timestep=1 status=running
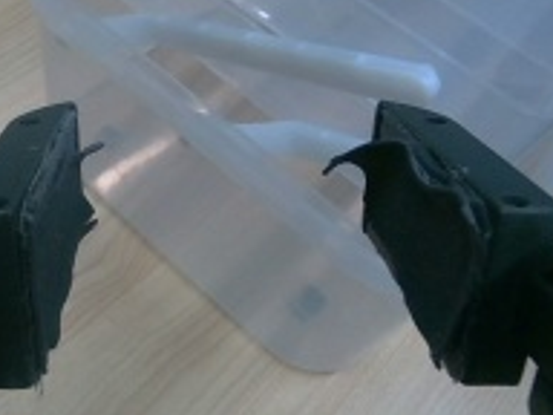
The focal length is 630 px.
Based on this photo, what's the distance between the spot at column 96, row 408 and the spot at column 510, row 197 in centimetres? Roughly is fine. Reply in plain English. 19 cm
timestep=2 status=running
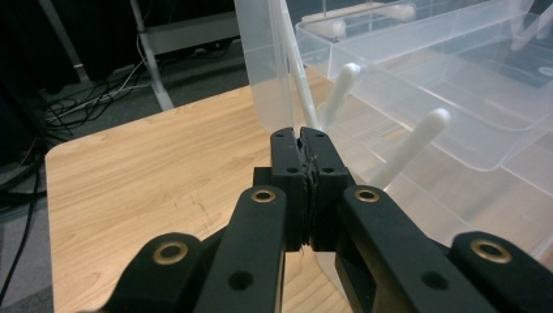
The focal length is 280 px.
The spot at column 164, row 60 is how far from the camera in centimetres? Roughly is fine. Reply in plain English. It's about 204 cm away.
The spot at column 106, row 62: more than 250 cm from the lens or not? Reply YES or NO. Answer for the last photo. NO
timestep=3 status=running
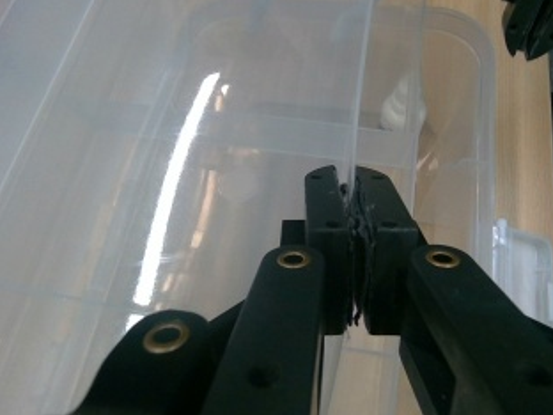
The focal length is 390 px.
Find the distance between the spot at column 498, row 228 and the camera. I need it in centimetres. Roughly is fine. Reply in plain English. 17 cm, roughly.
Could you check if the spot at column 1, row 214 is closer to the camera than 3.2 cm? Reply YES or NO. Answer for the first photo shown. NO
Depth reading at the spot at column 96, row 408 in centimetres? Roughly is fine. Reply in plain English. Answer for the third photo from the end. I'd estimate 23 cm.
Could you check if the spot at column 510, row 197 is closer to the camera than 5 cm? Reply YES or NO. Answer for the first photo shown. NO
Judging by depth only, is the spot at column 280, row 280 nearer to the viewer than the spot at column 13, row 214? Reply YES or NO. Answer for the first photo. NO
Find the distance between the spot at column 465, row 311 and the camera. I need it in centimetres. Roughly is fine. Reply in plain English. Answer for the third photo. I'd say 6 cm.
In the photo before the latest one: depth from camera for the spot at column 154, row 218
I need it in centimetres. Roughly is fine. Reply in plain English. Approximately 33 cm.
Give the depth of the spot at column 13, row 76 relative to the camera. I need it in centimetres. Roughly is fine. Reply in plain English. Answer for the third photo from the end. That's 29 cm.
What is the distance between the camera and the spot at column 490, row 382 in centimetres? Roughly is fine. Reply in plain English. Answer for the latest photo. It's 5 cm away.
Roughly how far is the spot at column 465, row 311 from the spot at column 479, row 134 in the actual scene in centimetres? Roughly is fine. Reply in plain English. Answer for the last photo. Somewhere around 16 cm.
